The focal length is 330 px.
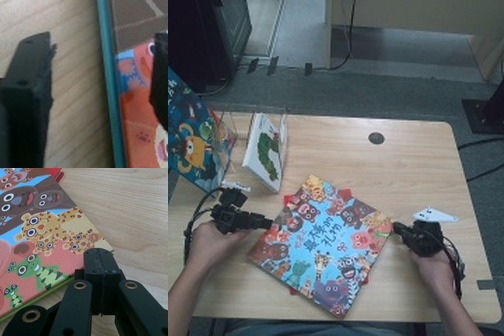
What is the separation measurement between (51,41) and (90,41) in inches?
0.66

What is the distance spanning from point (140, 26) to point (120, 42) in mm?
12

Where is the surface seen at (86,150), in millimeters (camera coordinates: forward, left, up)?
(123, -1, -24)

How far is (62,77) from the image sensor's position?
0.123 meters

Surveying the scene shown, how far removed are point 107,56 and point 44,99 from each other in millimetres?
37

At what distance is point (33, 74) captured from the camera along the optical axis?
7.7 centimetres

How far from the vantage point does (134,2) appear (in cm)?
11.7

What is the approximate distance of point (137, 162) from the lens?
10.6 cm

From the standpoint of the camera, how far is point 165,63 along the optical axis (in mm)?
91

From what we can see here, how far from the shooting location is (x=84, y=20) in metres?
0.130

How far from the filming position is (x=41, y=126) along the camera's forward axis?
7.8cm

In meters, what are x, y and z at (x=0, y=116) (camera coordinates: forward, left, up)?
(0.069, 0.018, -0.007)

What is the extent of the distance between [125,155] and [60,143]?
0.025m

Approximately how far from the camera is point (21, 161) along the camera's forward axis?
0.080 m

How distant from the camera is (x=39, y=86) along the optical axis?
0.076m

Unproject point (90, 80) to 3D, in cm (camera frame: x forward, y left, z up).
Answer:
(12.7, -0.2, 0.2)
